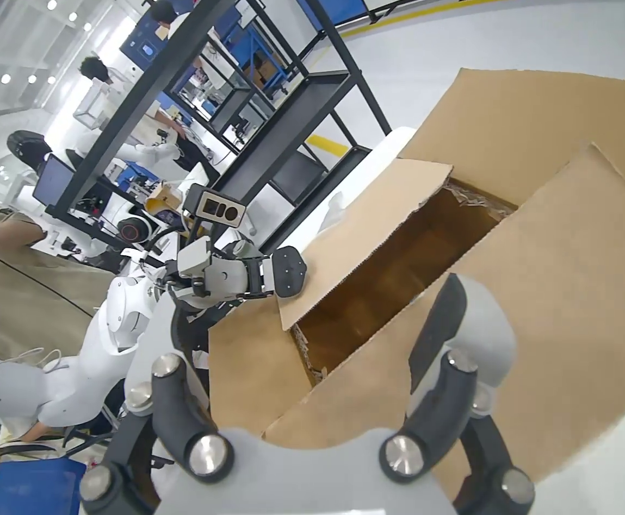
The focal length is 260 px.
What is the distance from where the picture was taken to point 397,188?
28.6cm

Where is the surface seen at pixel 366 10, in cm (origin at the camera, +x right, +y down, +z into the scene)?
(60.6, -282.9, 291.6)

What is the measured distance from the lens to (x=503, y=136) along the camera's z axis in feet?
0.76

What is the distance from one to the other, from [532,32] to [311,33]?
311.7 centimetres

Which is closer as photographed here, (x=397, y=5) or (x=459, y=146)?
(x=459, y=146)

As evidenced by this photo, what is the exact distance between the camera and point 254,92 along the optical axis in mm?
1484

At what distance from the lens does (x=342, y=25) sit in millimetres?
3465

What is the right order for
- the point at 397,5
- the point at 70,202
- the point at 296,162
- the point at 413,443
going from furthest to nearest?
the point at 397,5, the point at 296,162, the point at 70,202, the point at 413,443

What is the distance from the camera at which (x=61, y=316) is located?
2.209 ft

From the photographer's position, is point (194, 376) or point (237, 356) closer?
point (194, 376)

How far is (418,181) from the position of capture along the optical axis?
27.0 centimetres

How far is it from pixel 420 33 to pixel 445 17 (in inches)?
8.85

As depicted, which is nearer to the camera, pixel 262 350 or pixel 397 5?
pixel 262 350

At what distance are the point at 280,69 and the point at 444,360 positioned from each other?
4337 millimetres

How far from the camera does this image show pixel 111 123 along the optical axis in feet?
1.83

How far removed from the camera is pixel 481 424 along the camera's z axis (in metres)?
0.07

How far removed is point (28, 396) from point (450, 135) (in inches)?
26.84

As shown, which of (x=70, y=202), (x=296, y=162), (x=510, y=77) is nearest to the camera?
(x=510, y=77)

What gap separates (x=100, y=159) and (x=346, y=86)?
2.089 feet

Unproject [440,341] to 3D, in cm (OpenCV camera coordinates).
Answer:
(3.9, 2.7, 7.9)

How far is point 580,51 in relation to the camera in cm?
113.4

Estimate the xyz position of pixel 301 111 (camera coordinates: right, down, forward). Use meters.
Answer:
(-0.039, -0.449, 0.823)

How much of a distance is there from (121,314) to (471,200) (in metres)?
0.41
